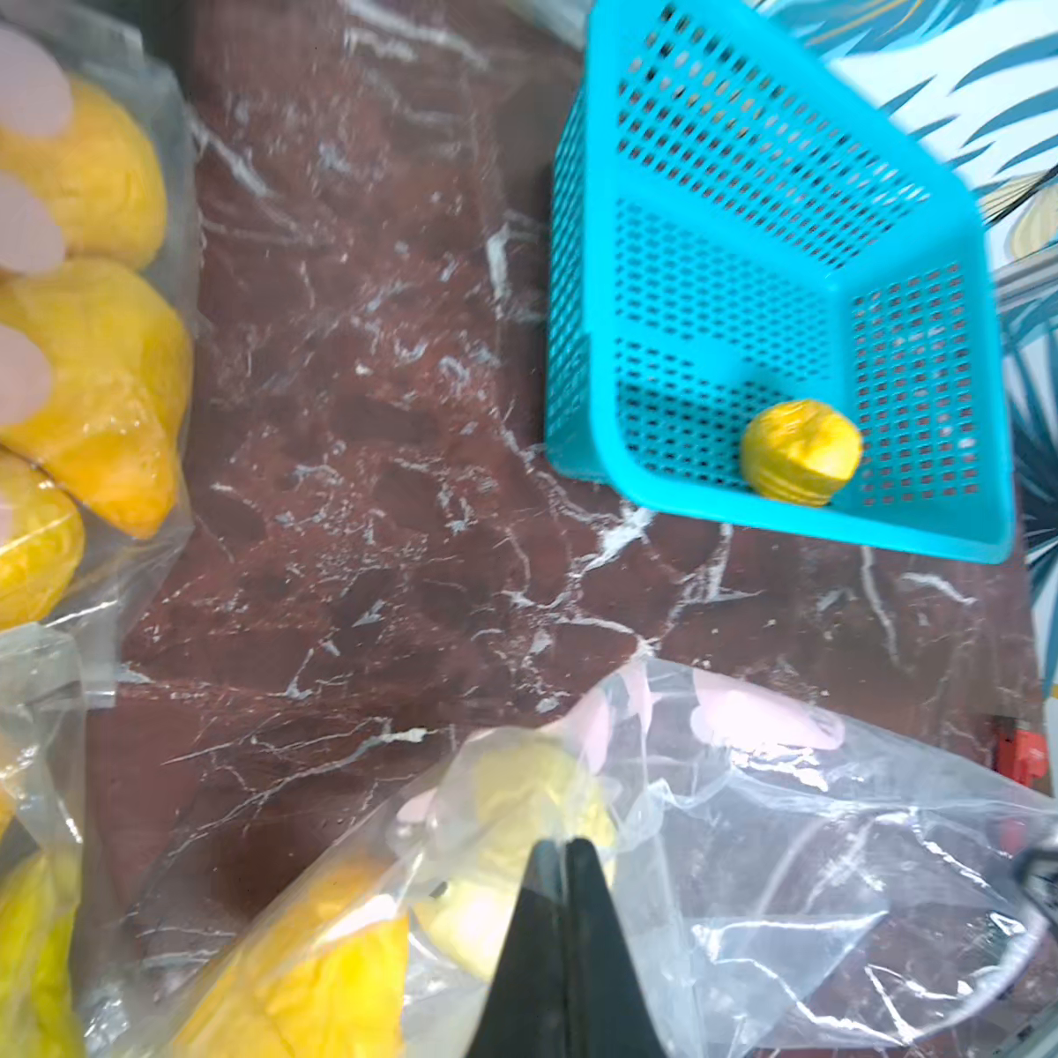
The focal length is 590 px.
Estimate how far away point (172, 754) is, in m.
0.235
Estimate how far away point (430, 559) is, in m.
0.299
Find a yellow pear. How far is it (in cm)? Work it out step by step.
Location: (60, 358)
Edge pixels: (19, 453), (144, 281)
Size in the image = sqrt((144 - 19)^2 + (453 - 281)^2) = 213 px
True size: about 6.5 cm
Depth = focal length * true size / size in the image = 590 * 6.5 / 213 = 18.0 cm
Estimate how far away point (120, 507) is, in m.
0.204
